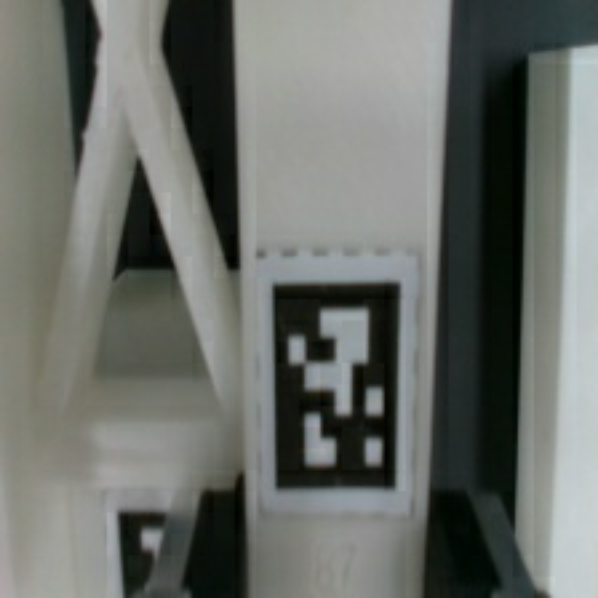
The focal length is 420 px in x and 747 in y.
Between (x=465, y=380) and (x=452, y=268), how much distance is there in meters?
0.030

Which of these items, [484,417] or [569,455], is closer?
[569,455]

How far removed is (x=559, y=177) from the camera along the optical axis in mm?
153

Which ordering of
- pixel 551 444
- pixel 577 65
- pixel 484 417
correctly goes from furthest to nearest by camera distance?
pixel 484 417, pixel 551 444, pixel 577 65

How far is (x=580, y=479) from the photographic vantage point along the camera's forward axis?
6.40 inches

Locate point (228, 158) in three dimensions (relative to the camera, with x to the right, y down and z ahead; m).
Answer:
(-0.032, -0.032, 0.178)

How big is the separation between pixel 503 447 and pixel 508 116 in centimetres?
8.3

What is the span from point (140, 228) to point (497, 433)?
0.168 metres

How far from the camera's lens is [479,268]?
18.2 cm

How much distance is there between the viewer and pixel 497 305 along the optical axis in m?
0.185

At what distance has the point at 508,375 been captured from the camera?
189 millimetres

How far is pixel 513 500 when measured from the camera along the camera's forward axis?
198 millimetres

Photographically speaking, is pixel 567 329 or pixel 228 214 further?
pixel 228 214

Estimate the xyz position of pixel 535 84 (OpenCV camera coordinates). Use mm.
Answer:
(91, -46, 166)

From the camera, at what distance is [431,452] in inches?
7.69

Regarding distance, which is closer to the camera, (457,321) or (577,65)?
(577,65)

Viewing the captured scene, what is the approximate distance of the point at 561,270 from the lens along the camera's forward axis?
0.506 feet

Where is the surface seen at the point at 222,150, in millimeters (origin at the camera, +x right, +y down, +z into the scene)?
(-34, -34, 178)

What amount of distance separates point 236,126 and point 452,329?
0.106m

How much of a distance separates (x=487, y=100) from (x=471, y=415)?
0.255 feet

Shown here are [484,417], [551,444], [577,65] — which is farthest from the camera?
[484,417]

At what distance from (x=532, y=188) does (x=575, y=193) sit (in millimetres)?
22

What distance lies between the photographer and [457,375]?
7.46 inches
